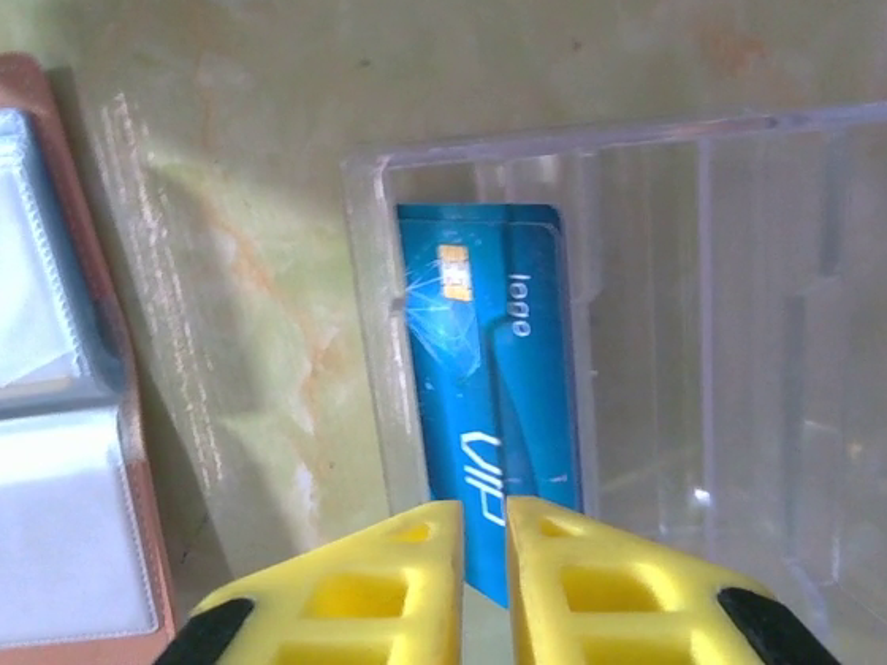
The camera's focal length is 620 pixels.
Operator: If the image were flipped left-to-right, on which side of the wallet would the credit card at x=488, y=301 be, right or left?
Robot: left
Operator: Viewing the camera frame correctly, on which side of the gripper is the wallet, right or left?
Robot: left
